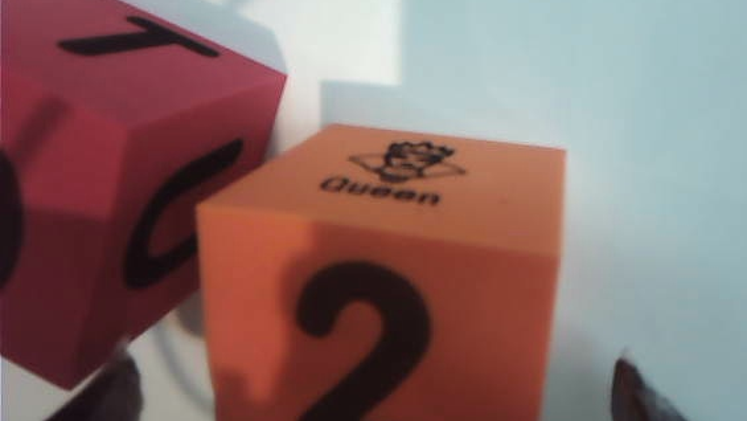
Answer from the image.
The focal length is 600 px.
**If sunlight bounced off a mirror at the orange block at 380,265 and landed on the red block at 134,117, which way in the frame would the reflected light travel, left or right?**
left

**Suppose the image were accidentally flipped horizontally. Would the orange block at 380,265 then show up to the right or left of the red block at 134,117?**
left

